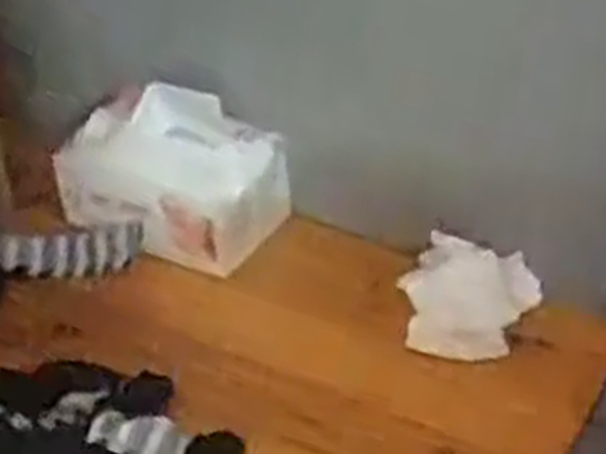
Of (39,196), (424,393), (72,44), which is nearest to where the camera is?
(424,393)

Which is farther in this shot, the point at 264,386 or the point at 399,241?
the point at 399,241

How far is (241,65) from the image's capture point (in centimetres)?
76.0

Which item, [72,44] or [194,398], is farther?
[72,44]

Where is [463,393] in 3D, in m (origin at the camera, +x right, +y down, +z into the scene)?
(0.097, 0.101, 0.713)

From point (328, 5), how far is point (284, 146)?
0.17m

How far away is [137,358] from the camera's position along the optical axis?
75.8 centimetres

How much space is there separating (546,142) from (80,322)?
316mm

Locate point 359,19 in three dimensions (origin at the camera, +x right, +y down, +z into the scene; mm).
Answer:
(32, -114, 666)

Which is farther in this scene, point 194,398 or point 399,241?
point 399,241

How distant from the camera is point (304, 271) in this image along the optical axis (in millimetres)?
800

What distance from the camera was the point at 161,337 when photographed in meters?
0.76

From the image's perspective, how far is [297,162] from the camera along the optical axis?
81.8 cm

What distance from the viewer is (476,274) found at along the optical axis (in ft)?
2.45

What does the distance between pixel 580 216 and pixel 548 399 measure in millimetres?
122

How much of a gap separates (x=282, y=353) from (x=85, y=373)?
0.12m

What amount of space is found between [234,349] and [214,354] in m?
0.01

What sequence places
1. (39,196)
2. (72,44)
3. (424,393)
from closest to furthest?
(424,393) < (72,44) < (39,196)

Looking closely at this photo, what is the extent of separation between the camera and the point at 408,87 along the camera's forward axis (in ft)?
2.32

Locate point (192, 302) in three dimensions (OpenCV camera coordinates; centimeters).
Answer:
(-7.0, 4.9, 78.3)

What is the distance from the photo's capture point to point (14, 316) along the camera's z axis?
789 millimetres

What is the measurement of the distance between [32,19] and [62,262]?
160 millimetres

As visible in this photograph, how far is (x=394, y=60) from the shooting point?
0.69m
